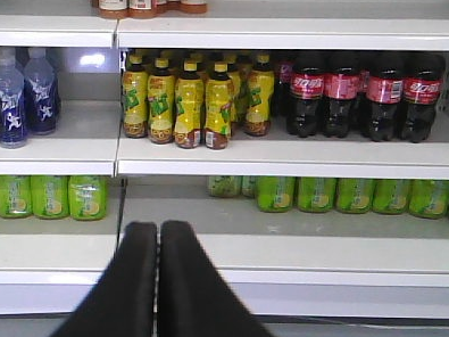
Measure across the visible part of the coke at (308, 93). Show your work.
Physical size: about 7.0 cm
Edges: (292, 92), (321, 95)
Apparent size = sqrt((321 - 292)^2 + (95 - 92)^2) = 29 px
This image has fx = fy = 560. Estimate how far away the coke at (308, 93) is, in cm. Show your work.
Depth = focal length * physical size / apparent size = 560 * 7.0 / 29 = 135.2 cm
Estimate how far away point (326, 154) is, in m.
1.313
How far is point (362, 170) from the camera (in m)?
1.275
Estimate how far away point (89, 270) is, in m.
1.198
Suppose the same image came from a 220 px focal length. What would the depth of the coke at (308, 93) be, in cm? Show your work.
Depth = focal length * physical size / apparent size = 220 * 7.0 / 29 = 53.1 cm
